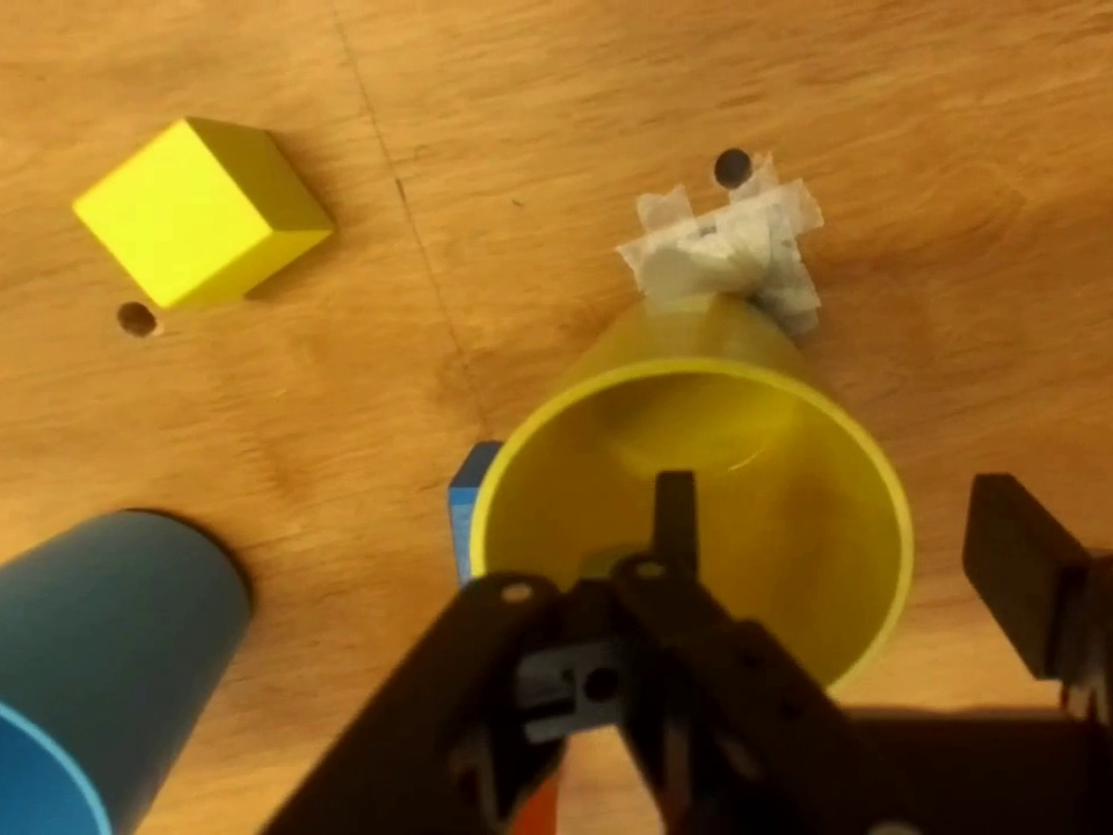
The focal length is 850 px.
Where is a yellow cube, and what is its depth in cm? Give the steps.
Pixel: (198, 222)
Opposite edges: (125, 271), (283, 156)
Apparent span = √((283 - 125)² + (271 - 156)²) = 195 px
True span ≈ 4.3 cm
Distance = focal length × true span / apparent span = 850 × 4.3 / 195 = 18.7 cm
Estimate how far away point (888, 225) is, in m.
0.208
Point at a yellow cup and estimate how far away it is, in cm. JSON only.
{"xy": [788, 522], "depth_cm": 19.9}
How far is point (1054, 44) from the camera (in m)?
0.191
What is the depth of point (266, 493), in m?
0.243
